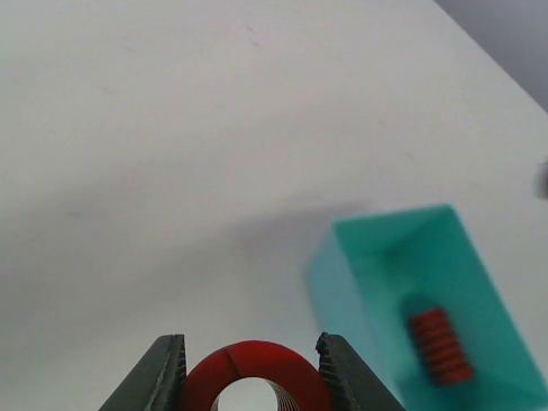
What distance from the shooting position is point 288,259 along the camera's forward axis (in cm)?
34.4

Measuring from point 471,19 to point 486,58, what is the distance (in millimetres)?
90

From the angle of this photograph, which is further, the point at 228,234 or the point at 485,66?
the point at 485,66

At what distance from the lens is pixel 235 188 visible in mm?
361

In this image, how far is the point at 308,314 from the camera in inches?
12.87

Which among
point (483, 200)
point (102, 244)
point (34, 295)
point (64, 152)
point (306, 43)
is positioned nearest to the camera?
point (34, 295)

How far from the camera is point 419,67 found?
524 mm

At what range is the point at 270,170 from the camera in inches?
15.01

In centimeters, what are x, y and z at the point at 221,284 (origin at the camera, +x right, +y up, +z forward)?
(-3.8, -5.7, 31.7)

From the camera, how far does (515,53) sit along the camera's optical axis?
0.606m

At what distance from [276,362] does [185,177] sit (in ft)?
0.944

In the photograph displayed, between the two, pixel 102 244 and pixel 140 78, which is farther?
pixel 140 78

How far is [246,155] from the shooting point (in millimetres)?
381

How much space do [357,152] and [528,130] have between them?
24.7cm

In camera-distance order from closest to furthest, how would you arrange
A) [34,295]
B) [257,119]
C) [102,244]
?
[34,295] < [102,244] < [257,119]

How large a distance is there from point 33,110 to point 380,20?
0.412 metres

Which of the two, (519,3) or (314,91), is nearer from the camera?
(314,91)

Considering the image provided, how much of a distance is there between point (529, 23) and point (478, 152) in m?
0.231

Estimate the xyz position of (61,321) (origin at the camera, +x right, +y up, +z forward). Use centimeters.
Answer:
(-13.5, -7.4, 27.0)

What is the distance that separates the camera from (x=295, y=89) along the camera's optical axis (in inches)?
17.35

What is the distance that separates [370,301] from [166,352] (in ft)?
0.953

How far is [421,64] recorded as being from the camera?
528mm

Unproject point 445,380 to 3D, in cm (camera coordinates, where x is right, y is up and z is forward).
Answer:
(12.1, -12.3, 31.5)
